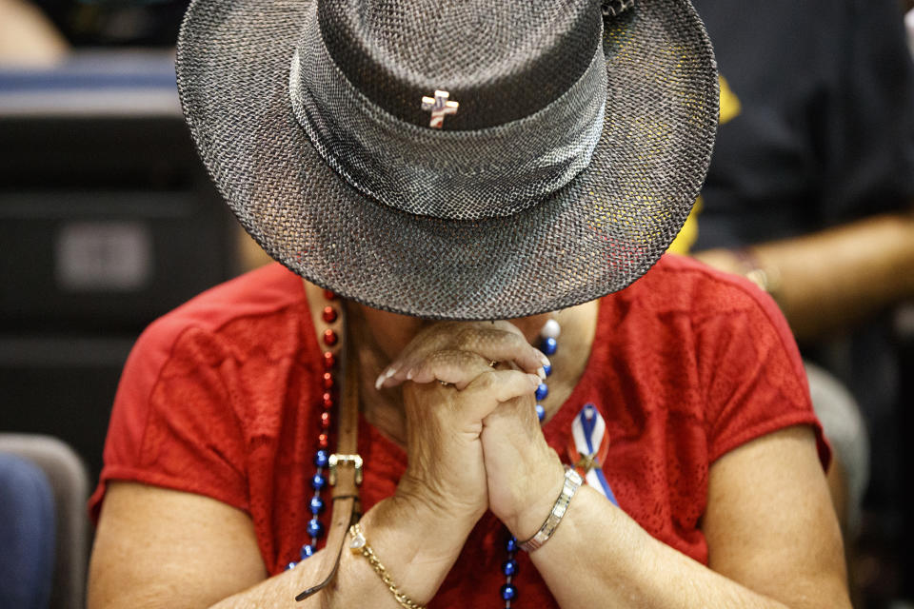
Planning a pinch grasp on the leather strap: how wide is it (mm)? Answer: 19 mm
Looking at the red white and blue ribbon, how wide is it (mm)? Answer: 28 mm
Which is at a greater distance from the camera, the hat band at column 444, row 154 or the leather strap? Answer: the leather strap
How long do you think the hat band at column 444, row 154 is (mm)? Answer: 169 mm
